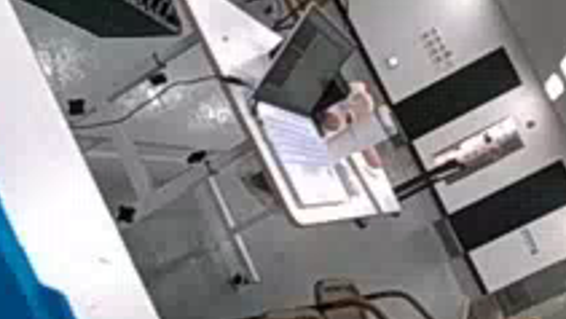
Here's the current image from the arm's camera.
[request] In the actual world, the point at (307,151) is how far from the point at (44,239)?
[1] 1.5 meters [2] 1.0 meters [3] 0.6 meters [4] 0.4 meters
[reply] 2
[request] Checking: how far is the point at (564,237) from my camera right now?
[1] 8.9 meters [2] 6.1 meters
[reply] 1
[request] What's the straight distance from the point at (553,146) over to the point at (76,44)?
[1] 8.0 meters [2] 17.4 meters [3] 3.7 meters [4] 37.9 meters
[reply] 1
[request] What's the depth to the point at (76,44)?
[1] 1.1 meters [2] 0.5 meters [3] 2.3 meters [4] 4.9 meters
[reply] 3
[request] how far away is the point at (60,156) from the camera in this shot
[1] 0.5 meters [2] 0.3 meters
[reply] 1
[request] If I'm looking through this camera, how far away is the point at (44,239)?
[1] 0.2 meters [2] 0.3 meters [3] 0.4 meters
[reply] 3
[request] What's the range from the camera to the point at (307,151)?
[1] 1.4 meters [2] 3.0 meters
[reply] 1
[request] What distance separates the point at (553,146) from the camera?
[1] 2.8 meters [2] 8.6 meters [3] 4.9 meters
[reply] 2
